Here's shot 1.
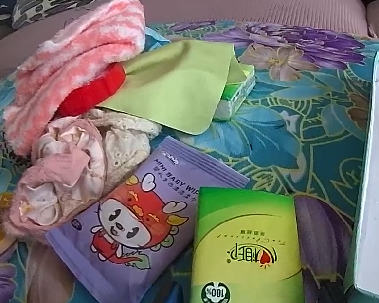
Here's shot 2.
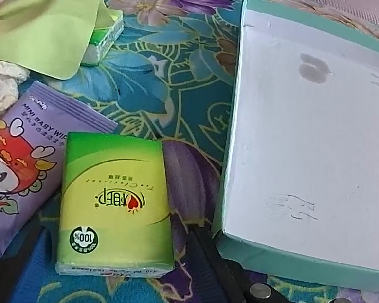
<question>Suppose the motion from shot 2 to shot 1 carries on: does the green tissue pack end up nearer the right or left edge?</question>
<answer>Right</answer>
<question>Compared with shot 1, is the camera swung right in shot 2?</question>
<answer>Yes</answer>
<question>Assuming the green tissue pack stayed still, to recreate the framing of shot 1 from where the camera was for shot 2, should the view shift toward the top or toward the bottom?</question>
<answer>Toward the top</answer>
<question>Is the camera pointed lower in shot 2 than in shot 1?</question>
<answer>Yes</answer>
